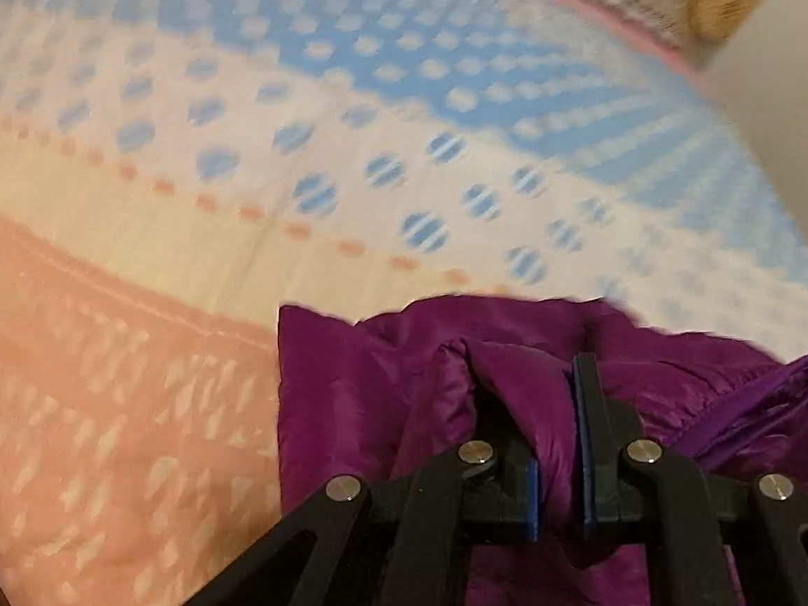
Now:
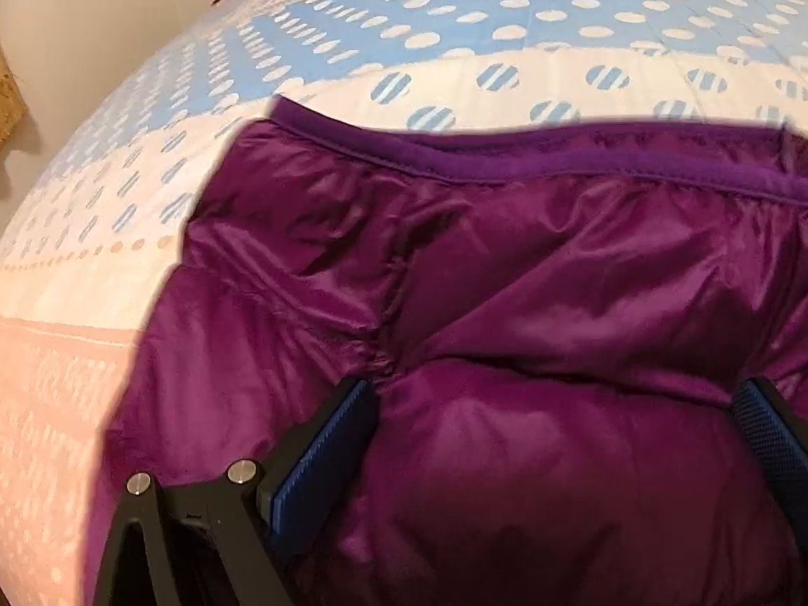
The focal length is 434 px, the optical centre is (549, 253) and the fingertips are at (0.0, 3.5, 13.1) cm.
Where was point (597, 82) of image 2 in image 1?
[591, 214]
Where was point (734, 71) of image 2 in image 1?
[671, 234]
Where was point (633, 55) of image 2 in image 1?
[613, 195]
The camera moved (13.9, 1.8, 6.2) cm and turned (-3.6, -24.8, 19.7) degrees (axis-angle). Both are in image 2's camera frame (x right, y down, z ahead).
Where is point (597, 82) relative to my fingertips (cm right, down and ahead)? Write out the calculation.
In image 1: (591, 214)
Lens distortion: small
Without the rotation = (591, 214) rotated by (3.6, 24.8, -19.7) degrees = (775, 129)
Disparity in x = 775 − 597 = 178 px
Pixels from centre = 775 − 549 = 226 px
Depth = (focal length × move right − pixels from centre × move ahead) ÷ disparity = (434 × 13.9 − 226 × 6.2) ÷ 178 = (6032.6 − 1401.2) ÷ 178 = 4631.4 ÷ 178 = 26.0 cm
Right of the camera ≈ 3.1 cm
Down from the camera ≈ -10.9 cm
Offset = (right, down, depth) − fingertips = (3.1, -10.9, 26.0) − (0.0, 3.5, 13.1) = (3.1, -14.4, 12.9) cm
Would the fingertips close on that exact spot? no
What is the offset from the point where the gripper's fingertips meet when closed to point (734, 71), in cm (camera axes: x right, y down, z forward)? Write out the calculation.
In image 1: (671, 234)
Lens distortion: too large to triangulate
Depth ≈ 28.0 cm
Right of the camera ≈ 13.7 cm
Down from the camera ≈ -13.5 cm
Offset = (right, down, depth) − fingertips = (13.7, -13.5, 28.0) − (0.0, 3.5, 13.1) = (13.7, -17.0, 14.9) cm
Would the fingertips close on that exact spot? no
